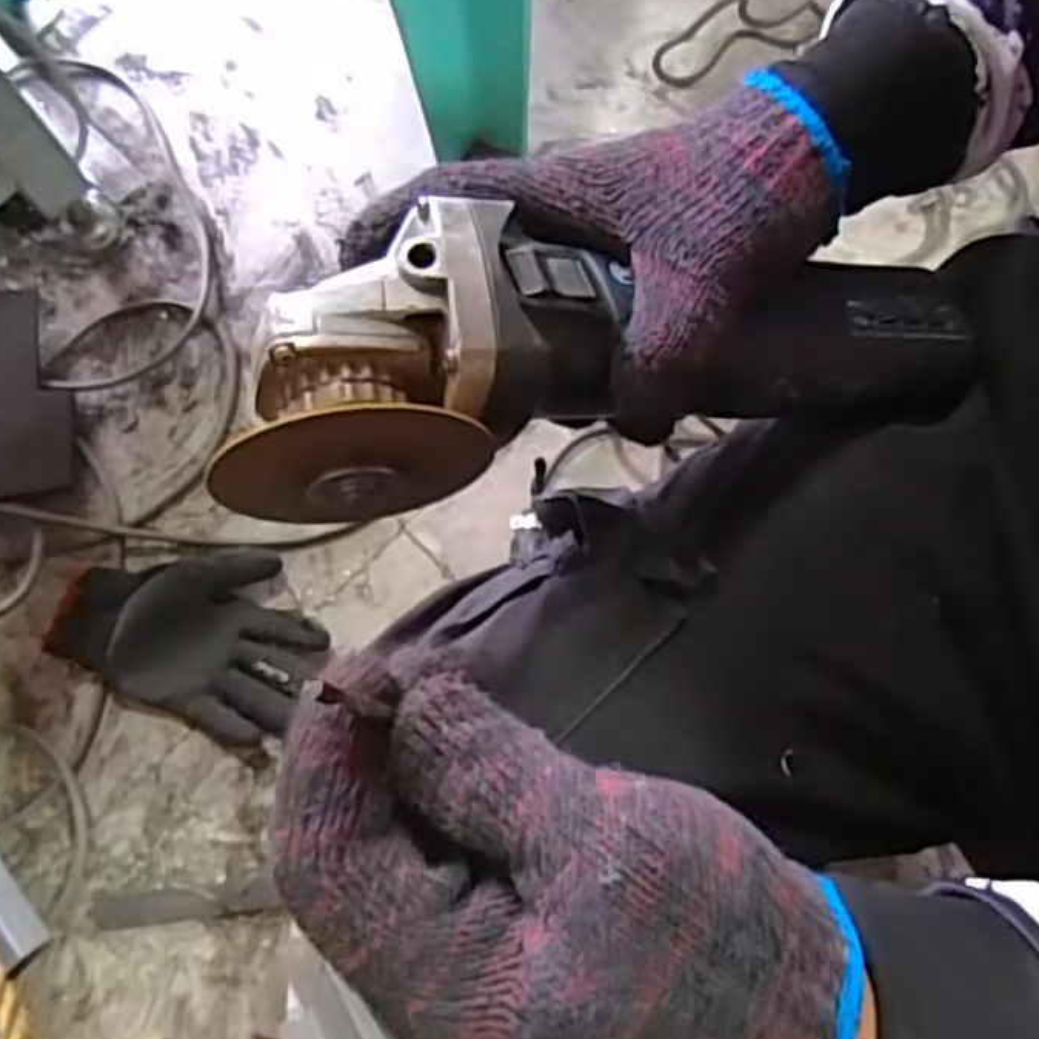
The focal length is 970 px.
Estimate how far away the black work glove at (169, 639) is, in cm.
77.6
